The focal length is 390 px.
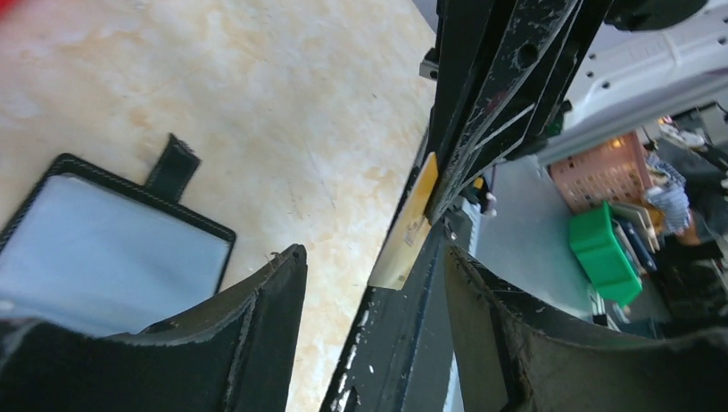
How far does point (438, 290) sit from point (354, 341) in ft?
0.414

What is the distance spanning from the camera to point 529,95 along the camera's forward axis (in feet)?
0.604

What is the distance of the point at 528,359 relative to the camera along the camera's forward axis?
0.214 ft

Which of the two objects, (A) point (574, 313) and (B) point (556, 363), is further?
(A) point (574, 313)

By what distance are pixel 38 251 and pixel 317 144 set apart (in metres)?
0.213

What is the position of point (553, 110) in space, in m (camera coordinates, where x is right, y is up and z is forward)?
(0.097, 0.049, 0.194)

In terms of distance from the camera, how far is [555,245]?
71.3 cm

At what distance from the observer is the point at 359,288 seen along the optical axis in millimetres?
326

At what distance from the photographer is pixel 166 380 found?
0.054 metres

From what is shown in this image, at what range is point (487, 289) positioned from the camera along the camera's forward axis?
0.327ft

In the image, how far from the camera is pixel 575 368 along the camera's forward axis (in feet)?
0.162

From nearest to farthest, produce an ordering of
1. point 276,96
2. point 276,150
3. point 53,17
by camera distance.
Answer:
point 53,17 < point 276,150 < point 276,96

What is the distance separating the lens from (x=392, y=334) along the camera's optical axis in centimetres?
33.1

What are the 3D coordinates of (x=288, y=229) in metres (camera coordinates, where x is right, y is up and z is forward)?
(-0.057, -0.018, 0.294)

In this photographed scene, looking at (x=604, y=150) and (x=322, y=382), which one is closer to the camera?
(x=322, y=382)

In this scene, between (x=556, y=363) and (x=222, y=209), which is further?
(x=222, y=209)

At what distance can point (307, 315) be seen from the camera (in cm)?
28.0

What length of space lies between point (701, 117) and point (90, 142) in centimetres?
105.3

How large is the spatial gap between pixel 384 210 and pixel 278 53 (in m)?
0.176

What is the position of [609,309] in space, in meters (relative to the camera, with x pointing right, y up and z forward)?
(0.520, -0.218, 0.795)

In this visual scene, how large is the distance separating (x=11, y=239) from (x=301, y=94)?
236mm

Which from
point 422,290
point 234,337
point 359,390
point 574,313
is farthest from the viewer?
point 574,313

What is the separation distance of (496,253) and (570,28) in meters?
0.401
